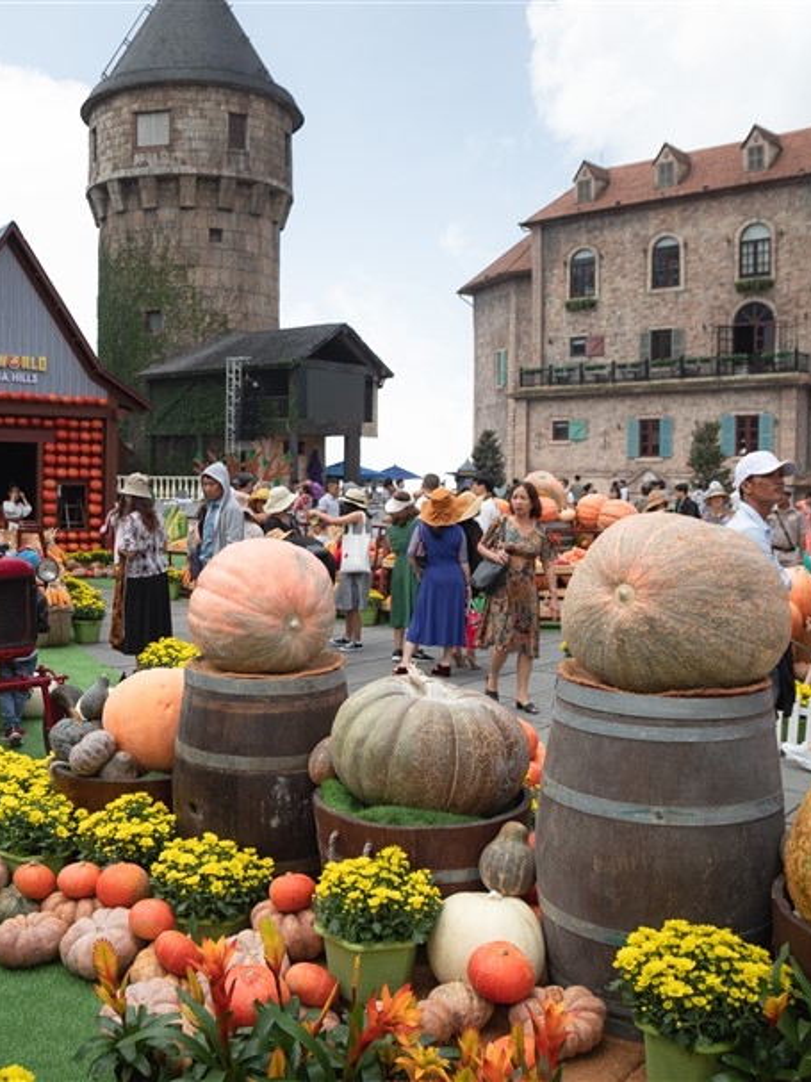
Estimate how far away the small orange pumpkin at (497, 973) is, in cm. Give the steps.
Edge pixels: (466, 973), (536, 973)
Actual size ≈ 25.3 cm
Apparent size = 536 − 466 = 70 px
Focal length ≈ 1060 px
Distance = focal length × actual size / apparent size = 1060 × 25.3 / 70 = 383.1 cm
